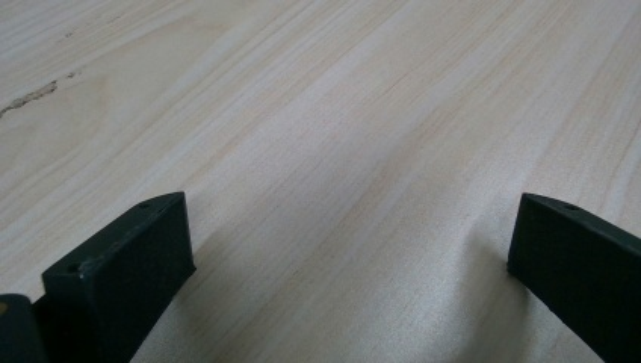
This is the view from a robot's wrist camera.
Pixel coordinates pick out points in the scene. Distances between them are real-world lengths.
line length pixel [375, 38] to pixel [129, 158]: 4.3 inches.
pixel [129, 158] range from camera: 4.5 inches.
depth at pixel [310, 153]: 4.6 inches.
